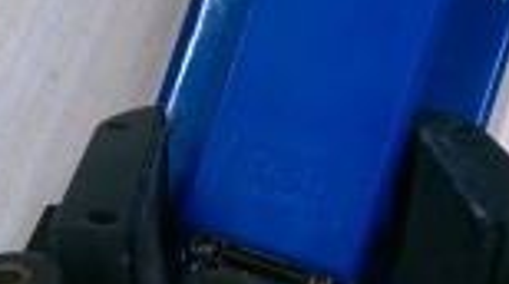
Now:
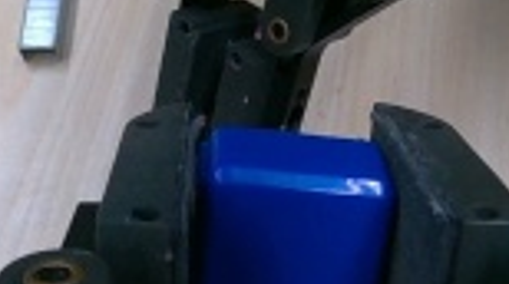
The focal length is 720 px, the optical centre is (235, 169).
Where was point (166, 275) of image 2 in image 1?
on the gripper
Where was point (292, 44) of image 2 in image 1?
moved
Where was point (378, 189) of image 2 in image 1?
moved
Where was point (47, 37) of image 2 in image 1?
out of view
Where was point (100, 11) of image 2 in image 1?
out of view
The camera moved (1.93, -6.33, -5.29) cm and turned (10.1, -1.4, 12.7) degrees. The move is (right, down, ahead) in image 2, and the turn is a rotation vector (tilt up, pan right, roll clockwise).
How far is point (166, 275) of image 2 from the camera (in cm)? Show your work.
In image 1: it moves with the camera, so can't triangulate
Estimated depth ≈ 7.2 cm
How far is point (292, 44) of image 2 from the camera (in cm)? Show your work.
In image 1: it moved, so can't triangulate
Estimated depth ≈ 13.9 cm
